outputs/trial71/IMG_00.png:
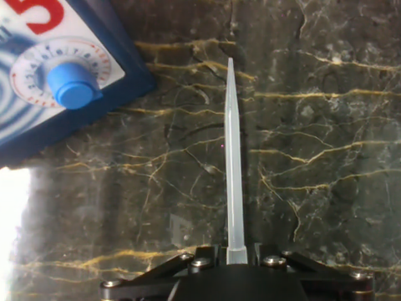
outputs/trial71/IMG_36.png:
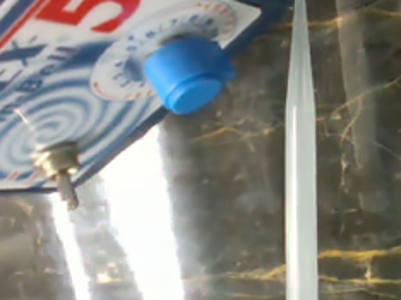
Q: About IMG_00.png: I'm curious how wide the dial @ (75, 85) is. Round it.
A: I'd say 0.02 metres.
